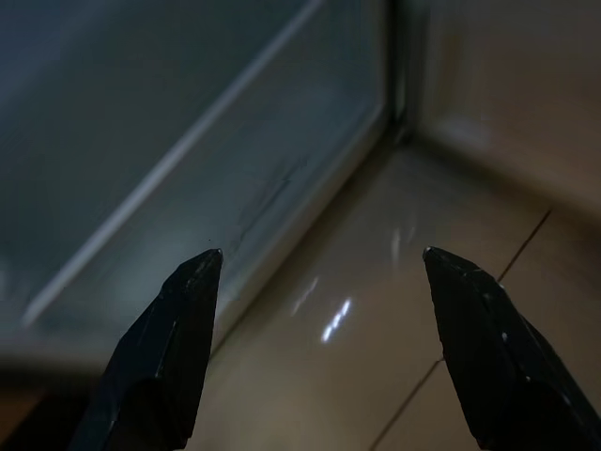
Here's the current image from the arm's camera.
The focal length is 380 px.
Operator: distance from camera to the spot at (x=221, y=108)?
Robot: Close to 0.309 metres.
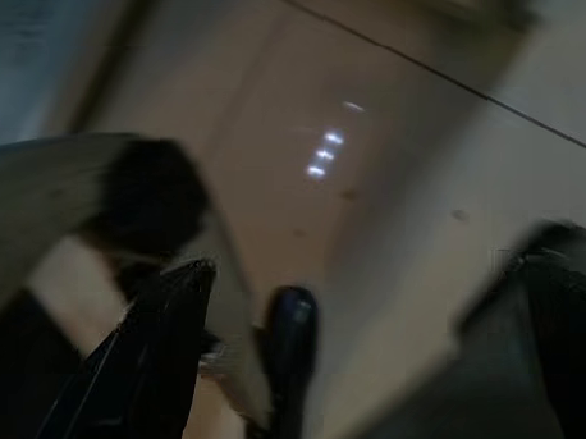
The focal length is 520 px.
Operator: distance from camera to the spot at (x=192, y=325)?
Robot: Close to 0.105 metres.
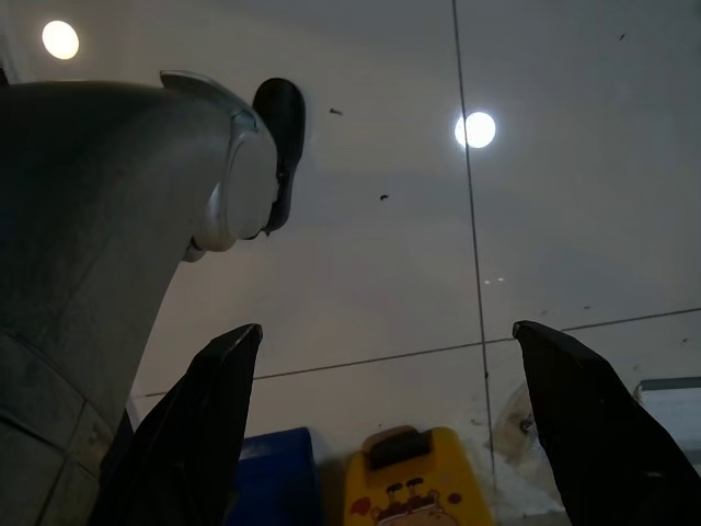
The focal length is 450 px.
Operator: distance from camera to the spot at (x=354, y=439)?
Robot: Close to 0.670 metres.
